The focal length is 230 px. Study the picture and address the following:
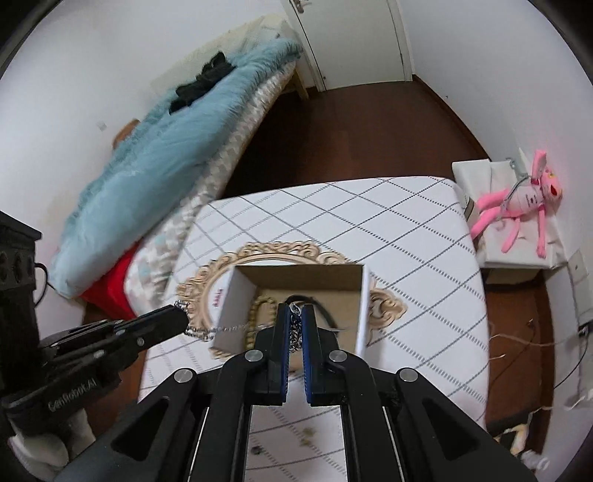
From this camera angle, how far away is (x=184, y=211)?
551mm

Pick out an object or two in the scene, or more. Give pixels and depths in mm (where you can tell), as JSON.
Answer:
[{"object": "pink plush toy", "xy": [519, 207]}, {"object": "blue blanket", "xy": [156, 155], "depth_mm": 500}, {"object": "chunky silver chain bracelet", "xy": [295, 330]}, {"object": "open cardboard box", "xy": [361, 297]}]

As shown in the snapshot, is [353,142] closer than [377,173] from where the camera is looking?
No

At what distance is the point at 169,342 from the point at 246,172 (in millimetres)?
1213

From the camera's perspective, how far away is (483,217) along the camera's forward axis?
0.49m

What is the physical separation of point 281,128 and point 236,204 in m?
1.34

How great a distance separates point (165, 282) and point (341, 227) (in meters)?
0.42

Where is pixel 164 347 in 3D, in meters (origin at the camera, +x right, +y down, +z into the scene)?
(-0.248, 0.182, 0.355)

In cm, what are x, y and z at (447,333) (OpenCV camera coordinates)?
(19.1, 10.2, 22.6)

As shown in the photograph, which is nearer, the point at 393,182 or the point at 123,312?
the point at 393,182

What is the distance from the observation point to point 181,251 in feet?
1.57

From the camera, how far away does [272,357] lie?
3.13 inches

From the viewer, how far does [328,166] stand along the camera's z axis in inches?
44.86

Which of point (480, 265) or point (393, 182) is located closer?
point (393, 182)

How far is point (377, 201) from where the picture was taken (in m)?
0.37

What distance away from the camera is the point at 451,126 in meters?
1.02

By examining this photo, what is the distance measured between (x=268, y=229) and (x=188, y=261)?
0.19 metres

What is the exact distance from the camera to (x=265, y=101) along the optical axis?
3.138ft
